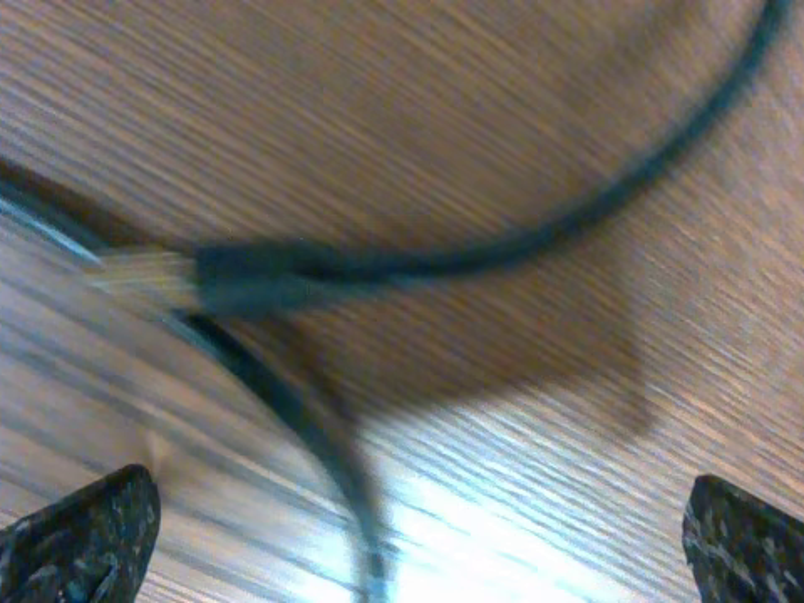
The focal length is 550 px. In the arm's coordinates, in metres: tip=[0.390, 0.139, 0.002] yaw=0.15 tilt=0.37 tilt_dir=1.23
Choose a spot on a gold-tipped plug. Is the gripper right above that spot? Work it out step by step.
Gold-tipped plug: at (146, 275)
Going straight down, the gripper lands at: (414, 473)
Offset right in the picture ≈ -0.047 m
Offset up in the picture ≈ 0.039 m
Picture right, in the arm's axes = (cos(yaw), sin(yaw)) = (cos(0.15), sin(0.15)) = (0.989, 0.149)
Picture up, in the arm's axes = (-sin(yaw), cos(yaw)) = (-0.149, 0.989)
Move = offset right · picture right + offset up · picture up = -0.047 · (0.989, 0.149) + 0.039 · (-0.149, 0.989) = (-0.052, 0.032) m
Goal = tip + move = (0.390, 0.139) + (-0.052, 0.032) = (0.338, 0.171) m
Length of the move = √((-0.052)² + 0.032²) = 0.061 m
Lined up (within 0.02 m)? 0.061 ≥ 0.02, so no
